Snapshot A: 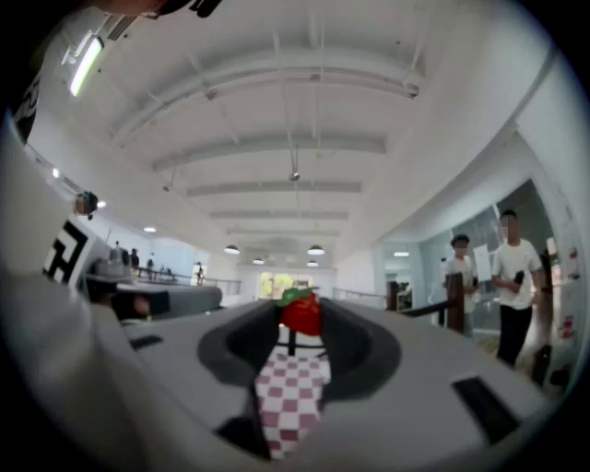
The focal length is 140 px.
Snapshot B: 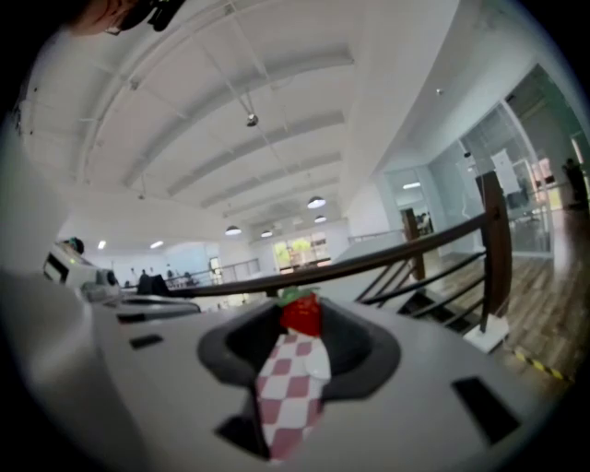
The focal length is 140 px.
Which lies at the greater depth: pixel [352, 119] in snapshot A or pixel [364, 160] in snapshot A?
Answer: Pixel [364, 160] in snapshot A
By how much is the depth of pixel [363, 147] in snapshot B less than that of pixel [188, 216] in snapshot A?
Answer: 7.9 ft
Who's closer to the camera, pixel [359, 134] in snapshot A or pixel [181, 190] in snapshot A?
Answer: Pixel [359, 134] in snapshot A
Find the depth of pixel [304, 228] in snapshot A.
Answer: 21.4 ft
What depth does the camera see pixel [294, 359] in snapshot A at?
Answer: 2.6 ft
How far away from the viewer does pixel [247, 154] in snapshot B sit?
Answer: 10.6 ft
